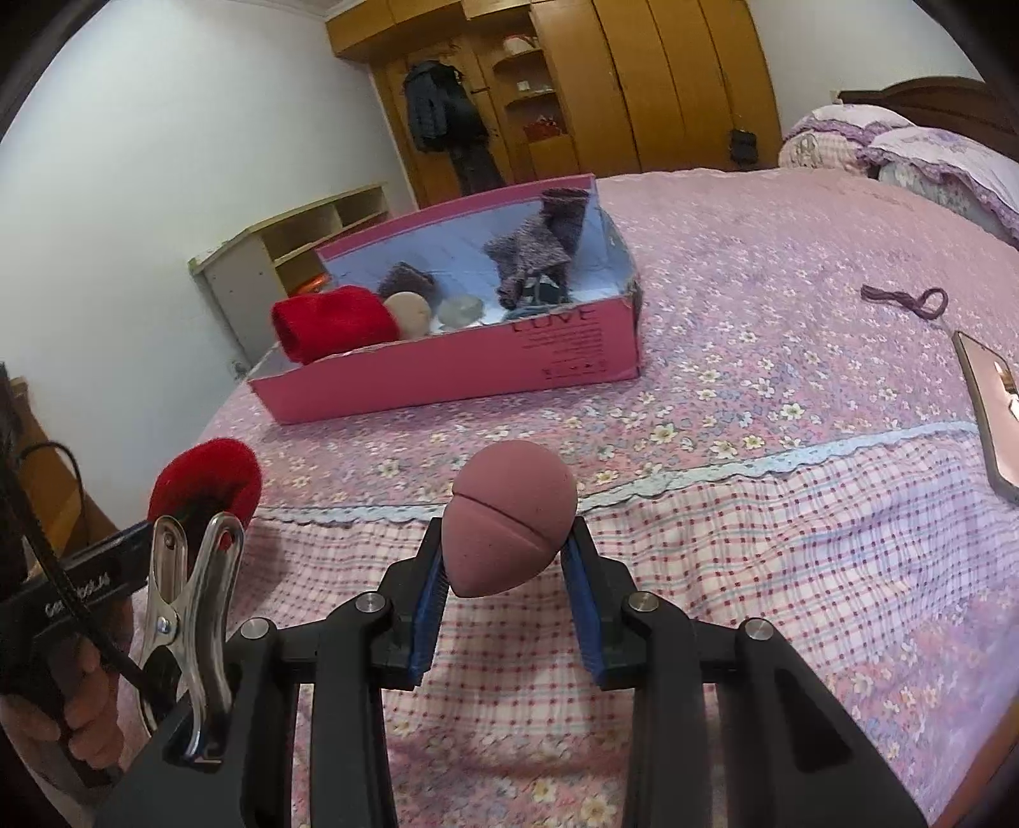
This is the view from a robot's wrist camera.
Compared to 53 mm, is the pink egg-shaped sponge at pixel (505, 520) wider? no
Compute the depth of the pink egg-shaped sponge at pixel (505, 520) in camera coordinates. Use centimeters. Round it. ~10 cm
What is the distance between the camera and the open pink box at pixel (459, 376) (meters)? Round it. ~0.22 m
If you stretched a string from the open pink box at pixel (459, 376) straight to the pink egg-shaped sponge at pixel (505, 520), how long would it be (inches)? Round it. ~5 in
